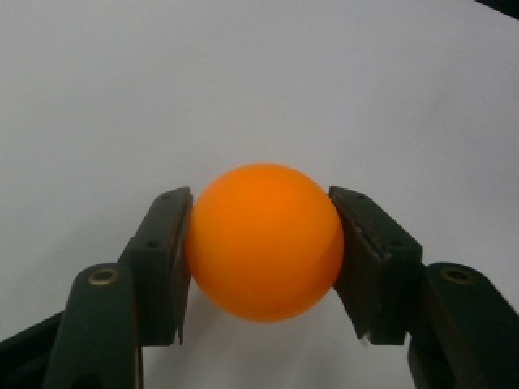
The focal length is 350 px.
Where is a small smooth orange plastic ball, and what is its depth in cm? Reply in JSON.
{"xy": [265, 240], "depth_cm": 7.3}
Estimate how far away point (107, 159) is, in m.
0.149
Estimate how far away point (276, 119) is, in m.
0.178
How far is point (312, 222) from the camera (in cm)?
7.6
